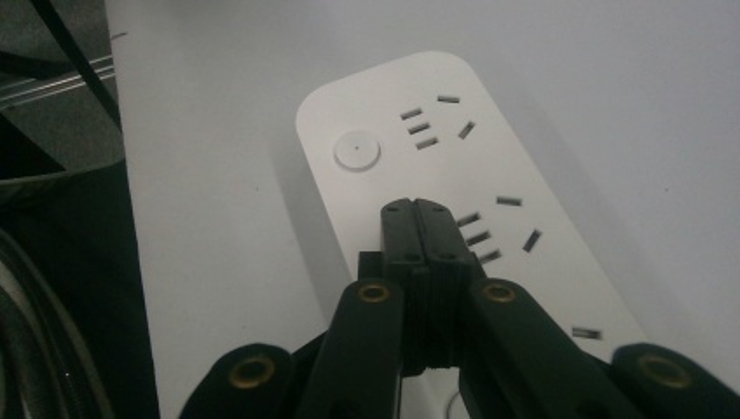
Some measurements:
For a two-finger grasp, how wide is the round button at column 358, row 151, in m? 0.015m.
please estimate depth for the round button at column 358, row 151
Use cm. 12.5cm.
